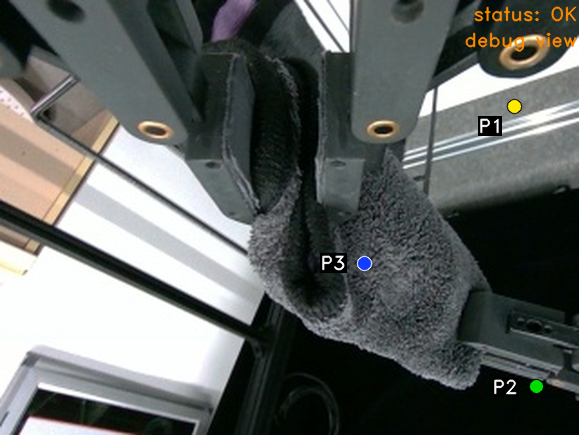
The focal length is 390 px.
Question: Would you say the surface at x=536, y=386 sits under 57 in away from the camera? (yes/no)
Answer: Yes.

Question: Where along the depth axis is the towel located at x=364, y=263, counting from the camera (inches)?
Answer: Roughly 4.9 in.

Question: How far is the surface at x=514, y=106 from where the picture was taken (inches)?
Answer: Roughly 47.2 in.

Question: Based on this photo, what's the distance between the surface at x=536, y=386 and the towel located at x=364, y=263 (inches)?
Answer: Roughly 42.4 in.

